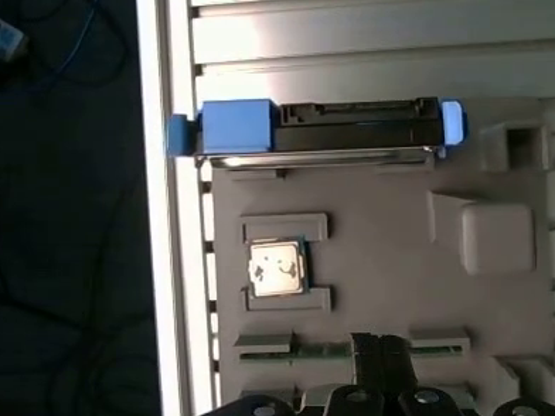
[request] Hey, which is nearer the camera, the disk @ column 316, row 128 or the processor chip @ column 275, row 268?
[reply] The disk.
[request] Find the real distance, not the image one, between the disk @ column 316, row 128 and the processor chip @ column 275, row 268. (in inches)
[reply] 6.4in.
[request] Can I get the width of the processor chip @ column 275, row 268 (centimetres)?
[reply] 3.7cm.
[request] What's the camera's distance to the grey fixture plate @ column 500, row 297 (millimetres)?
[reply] 364mm.
